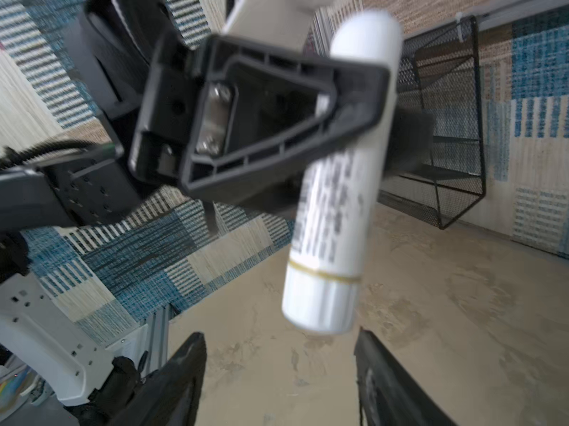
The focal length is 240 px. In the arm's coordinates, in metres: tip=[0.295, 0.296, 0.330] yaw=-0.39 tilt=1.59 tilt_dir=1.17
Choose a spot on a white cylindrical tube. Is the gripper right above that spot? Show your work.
White cylindrical tube: pixel (340, 187)
Where the gripper would land: below the image
Error right in the image ≈ 0.038 m
Error up in the image ≈ 0.004 m
Image right, in the arm's axes = (cos(yaw), sin(yaw)) = (cos(-0.39), sin(-0.39)) = (0.925, -0.380)
Image up, in the arm's axes = (-sin(yaw), cos(yaw)) = (0.380, 0.925)
Move = error right × image right + error up × image up = 0.038 × (0.925, -0.380) + 0.004 × (0.380, 0.925) = (0.037, -0.011) m
Target = tip + move = (0.295, 0.296) + (0.037, -0.011) = (0.332, 0.285) m
Distance to move = √(0.037² + (-0.011)²) = 0.039 m
Lined up (within 0.02 m)? 0.039 ≥ 0.02, so no
